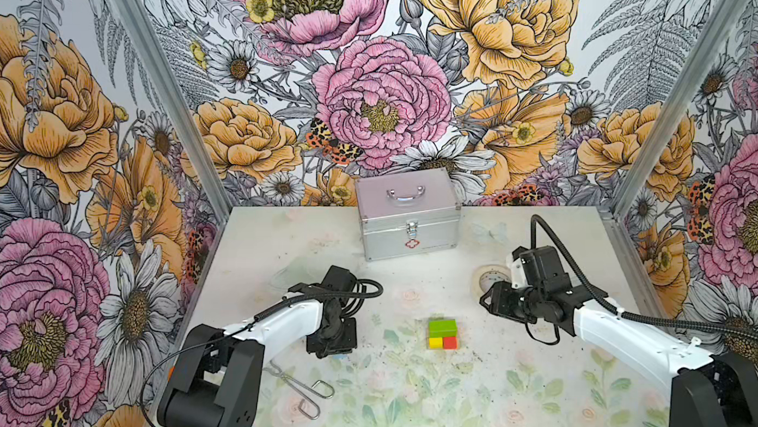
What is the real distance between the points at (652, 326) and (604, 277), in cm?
57.3
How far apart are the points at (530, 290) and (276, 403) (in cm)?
56.8
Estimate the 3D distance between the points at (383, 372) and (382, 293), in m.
0.217
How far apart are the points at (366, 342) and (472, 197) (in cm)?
55.4
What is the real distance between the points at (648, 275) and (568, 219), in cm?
26.4
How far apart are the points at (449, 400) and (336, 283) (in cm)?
35.5
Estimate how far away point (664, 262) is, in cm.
108.7
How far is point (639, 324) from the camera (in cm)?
55.6
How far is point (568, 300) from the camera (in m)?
0.639
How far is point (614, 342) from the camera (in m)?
0.569
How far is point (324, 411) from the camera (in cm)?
85.7
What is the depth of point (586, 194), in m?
1.256
